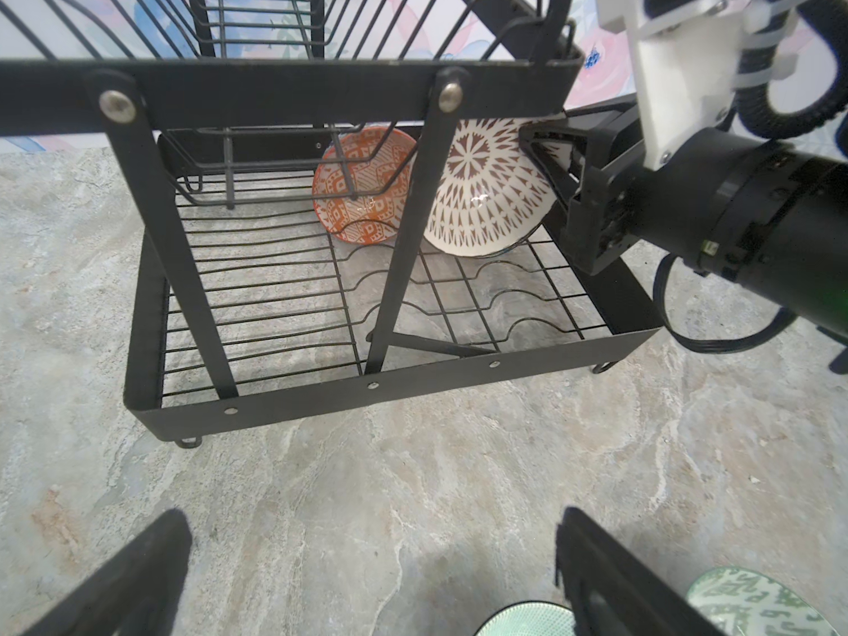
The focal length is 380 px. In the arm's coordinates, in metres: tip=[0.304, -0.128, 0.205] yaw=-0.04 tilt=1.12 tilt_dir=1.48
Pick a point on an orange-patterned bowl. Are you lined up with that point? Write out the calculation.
Orange-patterned bowl: pixel (361, 221)
Spot straight below the gripper: (337, 586)
Gap right in the picture: about 0.010 m
Gap up in the picture: about 0.303 m
Picture right, in the arm's axes = (cos(yaw), sin(yaw)) = (cos(-0.04), sin(-0.04)) = (0.999, -0.040)
Picture up, in the arm's axes = (-sin(yaw), cos(yaw)) = (0.040, 0.999)
Move = gap right * picture right + gap up * picture up = 0.010 * (0.999, -0.040) + 0.303 * (0.040, 0.999) = (0.022, 0.302) m
Goal = tip + move = (0.304, -0.128) + (0.022, 0.302) = (0.326, 0.174) m
Distance to move = sqrt(0.022^2 + 0.302^2) = 0.303 m
Lined up (within 0.02 m)? 0.303 >= 0.02, so no
